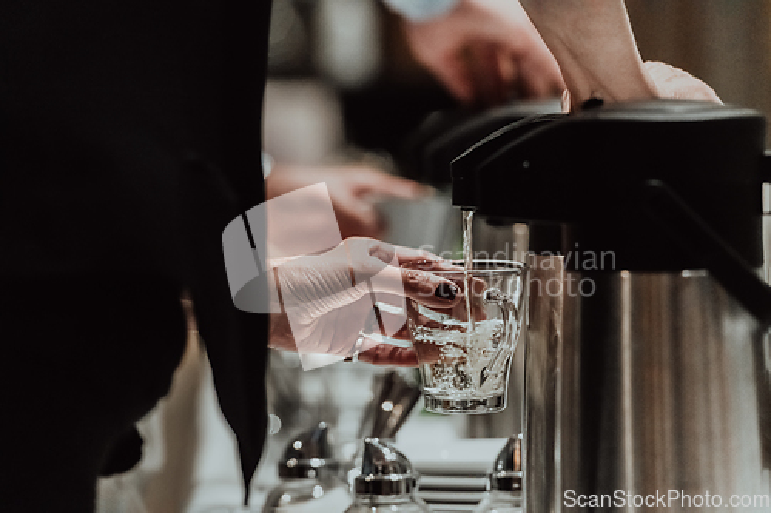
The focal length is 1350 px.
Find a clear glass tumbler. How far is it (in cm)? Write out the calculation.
Pixel: (469, 338)
Edges: (449, 412), (489, 261)
Size in the image = sqrt((489 - 449)**2 + (412 - 261)**2) = 156 px
True size ~ 9.7 cm
Distance from the camera = focal length * true size / size in the image = 1350 * 9.7 / 156 = 83.9 cm
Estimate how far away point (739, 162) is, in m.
0.764
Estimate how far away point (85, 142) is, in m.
0.862
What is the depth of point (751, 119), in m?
0.763
